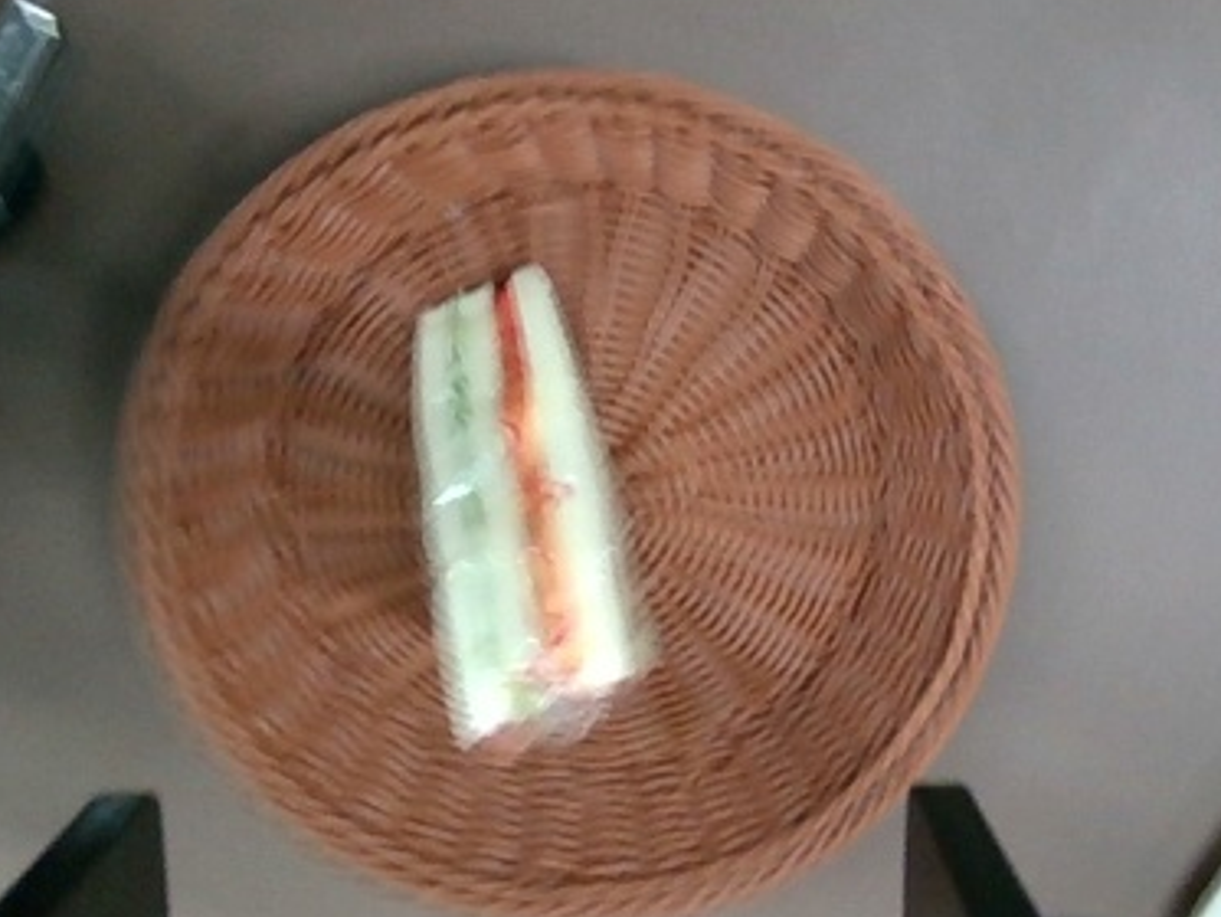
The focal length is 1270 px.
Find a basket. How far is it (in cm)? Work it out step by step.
Pixel: (806, 417)
Endpoints: (126, 499), (1016, 499)
Apparent size = 1016 - 126 = 890 px
Physical size ≈ 28.8 cm
Distance from the camera = focal length * physical size / apparent size = 1270 * 28.8 / 890 = 41.1 cm
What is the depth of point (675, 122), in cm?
40.4
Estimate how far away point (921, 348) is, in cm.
42.2
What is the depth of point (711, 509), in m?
0.461
